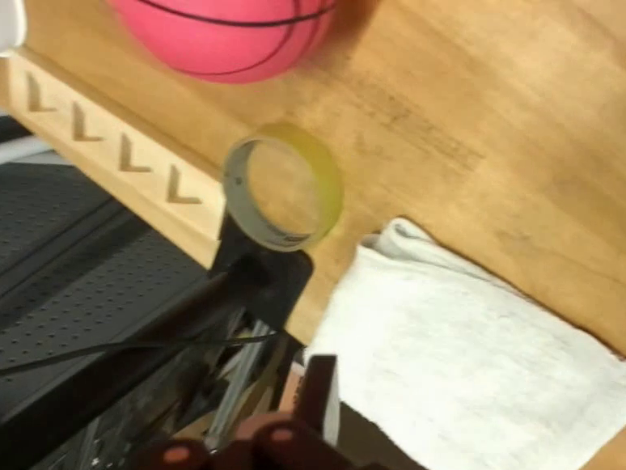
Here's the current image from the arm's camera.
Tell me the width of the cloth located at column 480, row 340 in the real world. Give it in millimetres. Best guess: 210 mm.
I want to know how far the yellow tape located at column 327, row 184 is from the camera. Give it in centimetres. Looks like 38.4 cm.
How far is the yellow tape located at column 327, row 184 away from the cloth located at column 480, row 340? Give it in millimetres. Around 144 mm.
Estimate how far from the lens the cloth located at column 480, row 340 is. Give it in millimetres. 396 mm or so.
